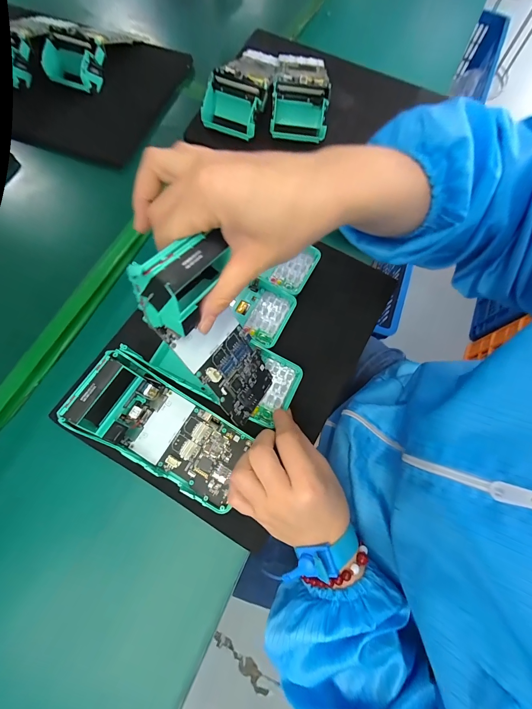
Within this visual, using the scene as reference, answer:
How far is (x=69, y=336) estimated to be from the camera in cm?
34.7

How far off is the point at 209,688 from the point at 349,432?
1775 mm

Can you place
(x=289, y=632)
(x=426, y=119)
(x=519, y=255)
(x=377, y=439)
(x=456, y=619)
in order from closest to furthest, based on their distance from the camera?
(x=456, y=619) → (x=426, y=119) → (x=289, y=632) → (x=519, y=255) → (x=377, y=439)

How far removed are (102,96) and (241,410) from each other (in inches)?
19.62

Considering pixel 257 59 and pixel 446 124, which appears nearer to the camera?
pixel 446 124

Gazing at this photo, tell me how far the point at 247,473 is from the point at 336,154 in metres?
0.242

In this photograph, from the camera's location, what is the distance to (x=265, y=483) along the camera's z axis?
0.240 meters

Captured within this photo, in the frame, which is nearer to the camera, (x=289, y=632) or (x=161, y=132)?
(x=289, y=632)

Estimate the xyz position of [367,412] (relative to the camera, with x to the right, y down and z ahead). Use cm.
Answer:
(12.1, 6.8, 34.9)

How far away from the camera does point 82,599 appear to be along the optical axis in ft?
2.718

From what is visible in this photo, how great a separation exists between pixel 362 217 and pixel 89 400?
10.12 inches

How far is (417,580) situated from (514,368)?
0.169 meters

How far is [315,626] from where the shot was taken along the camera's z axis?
9.21 inches

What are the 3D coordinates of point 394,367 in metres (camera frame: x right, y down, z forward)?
(0.203, 0.021, 0.467)

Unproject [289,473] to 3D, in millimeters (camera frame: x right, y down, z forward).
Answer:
(19, 97, 241)

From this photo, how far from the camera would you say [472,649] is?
169 millimetres

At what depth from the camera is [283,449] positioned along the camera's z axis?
248 millimetres

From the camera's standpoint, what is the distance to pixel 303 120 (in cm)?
39.7

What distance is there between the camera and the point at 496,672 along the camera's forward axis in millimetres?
157

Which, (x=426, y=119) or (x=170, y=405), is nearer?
(x=426, y=119)

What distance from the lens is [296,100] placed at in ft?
1.238

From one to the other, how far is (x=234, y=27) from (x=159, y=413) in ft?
2.999

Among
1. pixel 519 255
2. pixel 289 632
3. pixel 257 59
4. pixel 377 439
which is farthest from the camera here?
pixel 257 59
